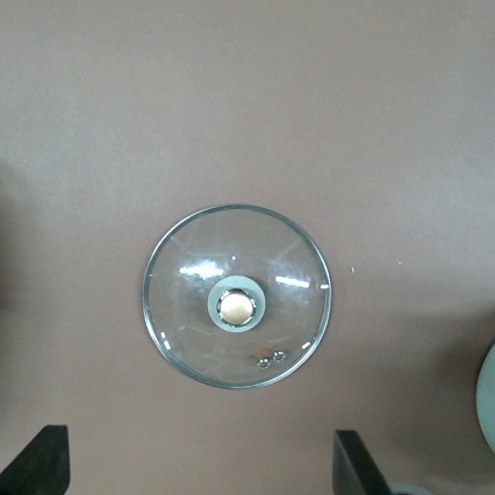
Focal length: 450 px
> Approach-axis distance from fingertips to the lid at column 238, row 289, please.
About 366 millimetres.
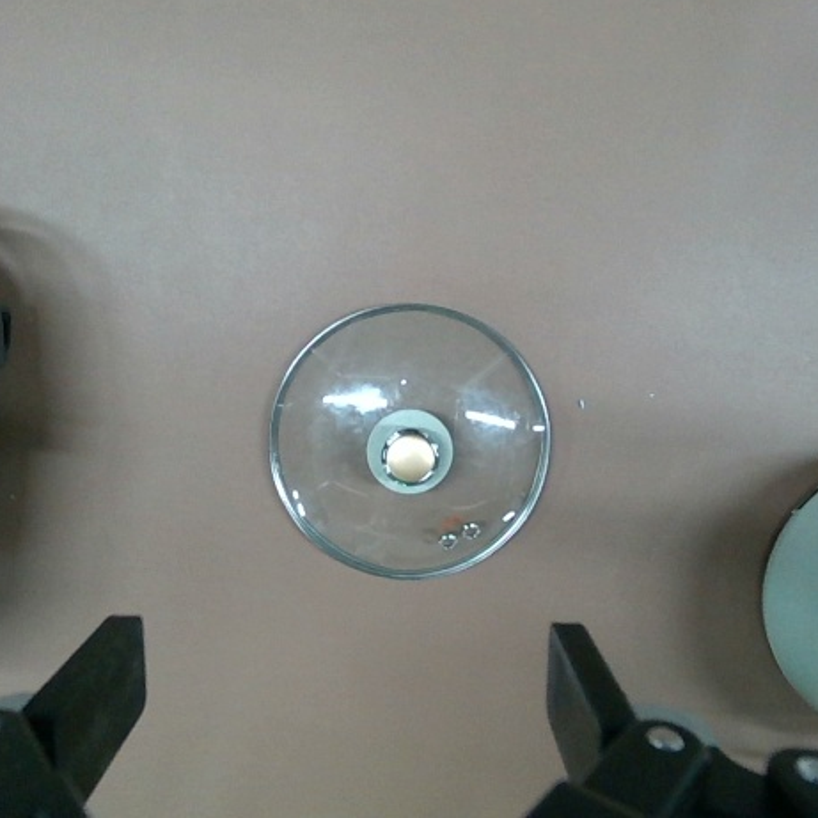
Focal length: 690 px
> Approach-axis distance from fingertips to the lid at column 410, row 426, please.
About 385 millimetres.
